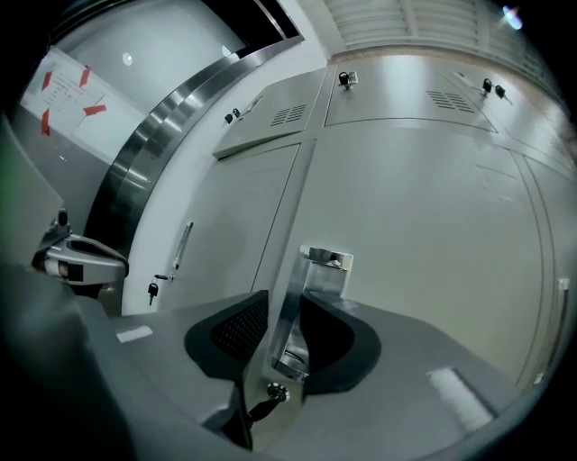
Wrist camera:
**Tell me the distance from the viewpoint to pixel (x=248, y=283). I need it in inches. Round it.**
In camera coordinates, pixel (x=248, y=283) has a depth of 5 inches.

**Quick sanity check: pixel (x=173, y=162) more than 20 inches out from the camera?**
no

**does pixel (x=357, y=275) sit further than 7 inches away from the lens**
no

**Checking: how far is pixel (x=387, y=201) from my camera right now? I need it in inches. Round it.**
The range from the camera to pixel (x=387, y=201) is 4 inches.

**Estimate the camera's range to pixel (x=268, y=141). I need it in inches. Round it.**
Pixel (x=268, y=141) lies at roughly 9 inches from the camera.

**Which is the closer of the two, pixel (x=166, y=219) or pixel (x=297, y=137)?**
Measured from the camera, the closer of pixel (x=166, y=219) and pixel (x=297, y=137) is pixel (x=297, y=137).

